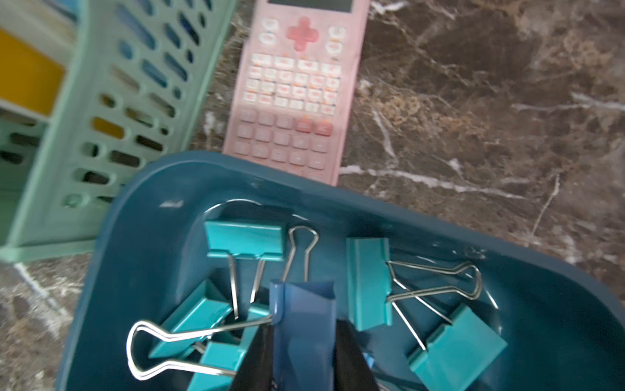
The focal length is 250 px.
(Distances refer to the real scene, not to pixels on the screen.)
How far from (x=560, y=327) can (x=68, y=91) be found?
0.255 m

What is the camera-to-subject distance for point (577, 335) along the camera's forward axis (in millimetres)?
129

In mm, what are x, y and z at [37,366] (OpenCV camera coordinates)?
(-214, 124, 178)

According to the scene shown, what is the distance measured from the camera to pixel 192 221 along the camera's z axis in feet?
0.563

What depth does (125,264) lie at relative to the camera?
0.128m

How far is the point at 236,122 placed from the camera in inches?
6.62

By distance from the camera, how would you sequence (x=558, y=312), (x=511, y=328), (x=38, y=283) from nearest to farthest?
(x=558, y=312) → (x=511, y=328) → (x=38, y=283)

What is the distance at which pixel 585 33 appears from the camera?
0.586ft

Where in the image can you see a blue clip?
[302,300]

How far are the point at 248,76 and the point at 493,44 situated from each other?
171 millimetres

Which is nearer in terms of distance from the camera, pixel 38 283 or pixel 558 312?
pixel 558 312

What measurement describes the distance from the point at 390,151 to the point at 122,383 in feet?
0.701

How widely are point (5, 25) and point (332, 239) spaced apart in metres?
0.177

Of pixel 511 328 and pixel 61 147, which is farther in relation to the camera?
pixel 511 328

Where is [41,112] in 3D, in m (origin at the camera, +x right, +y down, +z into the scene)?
(-0.121, -0.035, 0.103)

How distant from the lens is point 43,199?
0.098 m

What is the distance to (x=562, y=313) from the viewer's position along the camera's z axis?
5.24 inches

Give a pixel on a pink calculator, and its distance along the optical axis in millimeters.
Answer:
(291, 90), 168 millimeters

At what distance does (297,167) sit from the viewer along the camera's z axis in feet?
0.540

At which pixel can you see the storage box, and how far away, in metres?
[146,212], 0.130 metres
